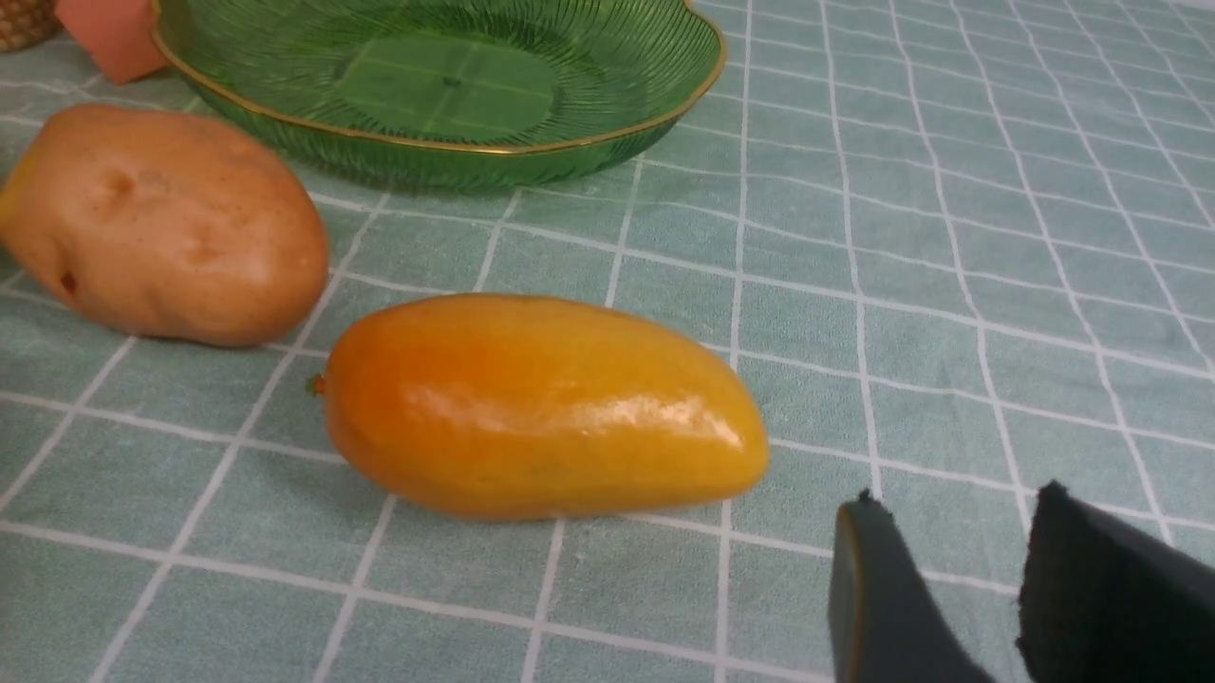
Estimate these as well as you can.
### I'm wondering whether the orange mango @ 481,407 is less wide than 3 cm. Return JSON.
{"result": false}

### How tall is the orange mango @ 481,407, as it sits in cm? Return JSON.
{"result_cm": 5.5}

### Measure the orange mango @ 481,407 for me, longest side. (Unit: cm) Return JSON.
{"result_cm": 11.3}

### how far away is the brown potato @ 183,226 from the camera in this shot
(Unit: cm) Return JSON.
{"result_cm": 23.9}

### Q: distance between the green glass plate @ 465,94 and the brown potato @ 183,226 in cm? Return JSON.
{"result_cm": 19.7}

